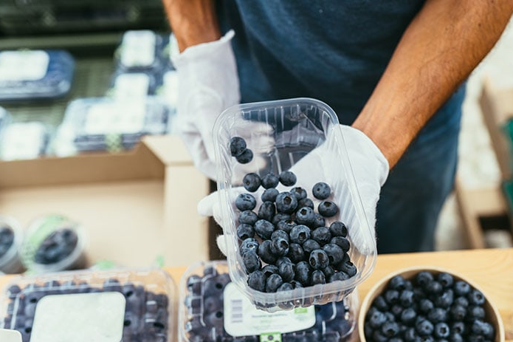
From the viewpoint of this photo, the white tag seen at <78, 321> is 33.1 inches away.
